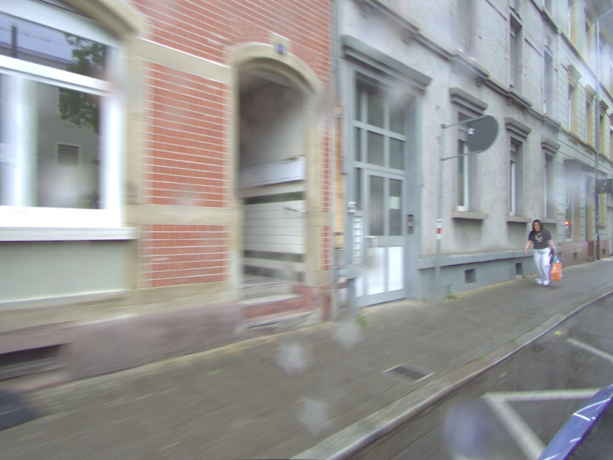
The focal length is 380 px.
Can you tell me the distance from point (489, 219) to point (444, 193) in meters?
2.20

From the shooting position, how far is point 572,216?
52.6 feet

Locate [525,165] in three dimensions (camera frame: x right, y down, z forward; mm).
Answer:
(6163, -1754, 11202)

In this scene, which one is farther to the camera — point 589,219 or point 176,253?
point 589,219

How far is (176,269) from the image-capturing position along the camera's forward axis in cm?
379

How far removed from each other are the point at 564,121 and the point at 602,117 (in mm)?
5929

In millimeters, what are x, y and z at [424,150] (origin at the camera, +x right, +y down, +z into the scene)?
(2188, -1438, 7258)

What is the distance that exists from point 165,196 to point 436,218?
551 cm

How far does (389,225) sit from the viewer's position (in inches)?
287

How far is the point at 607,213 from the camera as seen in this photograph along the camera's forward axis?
1951 cm

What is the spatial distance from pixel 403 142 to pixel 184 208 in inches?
191

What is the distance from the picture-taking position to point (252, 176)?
631 cm

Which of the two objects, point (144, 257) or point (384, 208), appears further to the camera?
point (384, 208)

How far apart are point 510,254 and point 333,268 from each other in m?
6.60

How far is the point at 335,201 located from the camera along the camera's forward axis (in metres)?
5.52

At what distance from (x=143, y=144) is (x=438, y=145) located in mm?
5948

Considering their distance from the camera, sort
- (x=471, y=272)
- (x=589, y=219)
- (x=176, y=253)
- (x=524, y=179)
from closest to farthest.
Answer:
(x=176, y=253) < (x=471, y=272) < (x=524, y=179) < (x=589, y=219)

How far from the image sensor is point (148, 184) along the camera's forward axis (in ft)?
11.9

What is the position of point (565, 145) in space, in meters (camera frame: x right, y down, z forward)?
(9.12, -2.87, 14.08)

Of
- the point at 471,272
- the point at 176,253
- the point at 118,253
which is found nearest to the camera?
the point at 118,253

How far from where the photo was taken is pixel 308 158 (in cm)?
536

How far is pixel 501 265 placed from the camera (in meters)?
9.75

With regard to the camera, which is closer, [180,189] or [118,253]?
[118,253]
